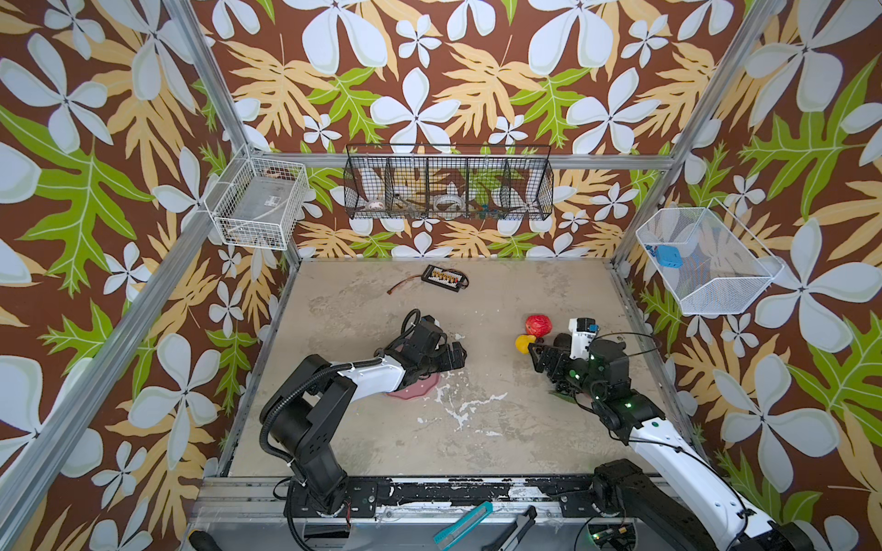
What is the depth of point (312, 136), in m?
0.907
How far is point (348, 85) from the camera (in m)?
0.806
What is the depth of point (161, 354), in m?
0.656
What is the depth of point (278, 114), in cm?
86.2
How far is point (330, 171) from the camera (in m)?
0.982
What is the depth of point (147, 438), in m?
0.626
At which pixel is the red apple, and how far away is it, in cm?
(540, 325), 98.1 cm
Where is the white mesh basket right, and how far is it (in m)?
(724, 267), 0.794 m
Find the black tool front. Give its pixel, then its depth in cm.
(522, 523), 72.1 cm
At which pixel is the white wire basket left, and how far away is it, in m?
(254, 203), 0.866 m
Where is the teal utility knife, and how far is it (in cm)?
(455, 531), 71.2 cm
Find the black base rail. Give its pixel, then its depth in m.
(466, 496), 0.767 m
